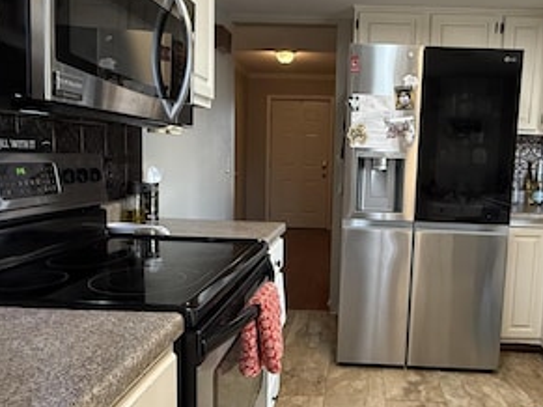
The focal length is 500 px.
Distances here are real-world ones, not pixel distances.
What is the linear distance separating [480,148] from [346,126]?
0.78m

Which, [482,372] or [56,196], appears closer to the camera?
[56,196]

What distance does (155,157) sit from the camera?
2.41 meters

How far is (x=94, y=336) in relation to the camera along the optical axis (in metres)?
0.81

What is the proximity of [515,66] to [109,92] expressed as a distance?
2.10 meters

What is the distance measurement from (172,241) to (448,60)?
1706 mm

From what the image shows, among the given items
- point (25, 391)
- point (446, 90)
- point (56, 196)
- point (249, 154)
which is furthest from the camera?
point (249, 154)

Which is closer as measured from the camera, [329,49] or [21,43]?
[21,43]

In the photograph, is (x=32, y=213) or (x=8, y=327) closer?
(x=8, y=327)

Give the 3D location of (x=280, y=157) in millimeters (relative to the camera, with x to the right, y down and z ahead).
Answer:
(198, -644, 7143)

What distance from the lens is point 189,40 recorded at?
152cm

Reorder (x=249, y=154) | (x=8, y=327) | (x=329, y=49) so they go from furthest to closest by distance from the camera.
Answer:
(x=249, y=154), (x=329, y=49), (x=8, y=327)

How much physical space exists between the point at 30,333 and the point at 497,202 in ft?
7.58

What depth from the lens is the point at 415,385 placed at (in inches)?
97.4

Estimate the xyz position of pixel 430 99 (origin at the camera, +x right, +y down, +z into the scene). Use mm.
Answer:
(850, -545, 2526)

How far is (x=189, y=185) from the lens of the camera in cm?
288

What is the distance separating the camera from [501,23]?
2856 millimetres

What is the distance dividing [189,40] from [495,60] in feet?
5.53

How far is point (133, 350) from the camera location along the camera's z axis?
30.0 inches

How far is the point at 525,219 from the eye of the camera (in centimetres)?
263

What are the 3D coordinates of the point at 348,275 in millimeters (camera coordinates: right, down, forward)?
(439, 396, 2688)

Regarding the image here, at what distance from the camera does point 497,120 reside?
2485 mm

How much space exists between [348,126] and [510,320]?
1.48 metres
